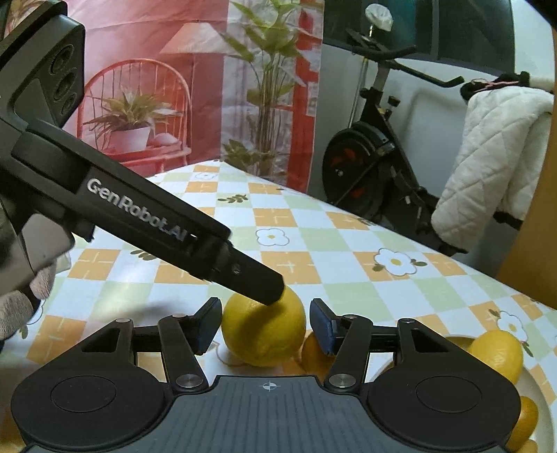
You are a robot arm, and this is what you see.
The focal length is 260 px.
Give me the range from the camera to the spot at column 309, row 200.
42.4 cm
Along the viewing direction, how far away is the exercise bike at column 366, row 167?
104.2 cm
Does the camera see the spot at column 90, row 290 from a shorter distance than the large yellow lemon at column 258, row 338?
no
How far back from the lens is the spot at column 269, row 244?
30.3 cm
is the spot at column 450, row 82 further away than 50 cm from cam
yes
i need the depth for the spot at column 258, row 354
13.7 cm
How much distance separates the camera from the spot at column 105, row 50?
53.1 cm
